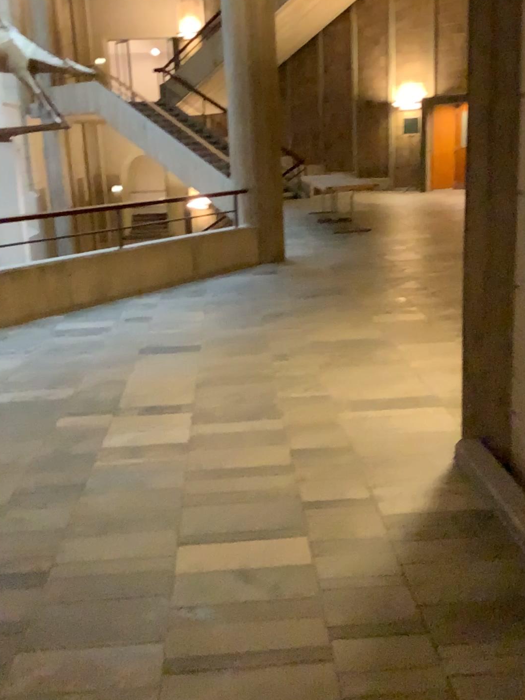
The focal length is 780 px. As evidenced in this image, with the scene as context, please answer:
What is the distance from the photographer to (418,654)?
232cm

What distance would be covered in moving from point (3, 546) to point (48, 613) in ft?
1.75

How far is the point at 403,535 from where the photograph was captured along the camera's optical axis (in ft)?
9.83

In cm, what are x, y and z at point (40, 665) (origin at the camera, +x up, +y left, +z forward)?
(-93, 66, 237)

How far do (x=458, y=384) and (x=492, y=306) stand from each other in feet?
3.47

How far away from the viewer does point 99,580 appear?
2798 millimetres

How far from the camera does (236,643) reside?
2424mm

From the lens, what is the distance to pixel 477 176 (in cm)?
341

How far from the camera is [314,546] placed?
2950 millimetres

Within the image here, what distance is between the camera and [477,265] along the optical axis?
11.6 feet

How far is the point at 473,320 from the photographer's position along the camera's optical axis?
360 centimetres

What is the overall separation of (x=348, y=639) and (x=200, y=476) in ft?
4.40

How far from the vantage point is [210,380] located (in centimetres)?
497

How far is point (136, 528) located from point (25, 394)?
2001mm

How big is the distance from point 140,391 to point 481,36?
278cm

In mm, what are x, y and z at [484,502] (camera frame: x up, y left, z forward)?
(-618, -902, 3194)

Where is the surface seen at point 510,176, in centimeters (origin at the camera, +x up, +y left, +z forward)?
(73, -104, 327)

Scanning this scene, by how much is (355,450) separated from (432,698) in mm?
1716
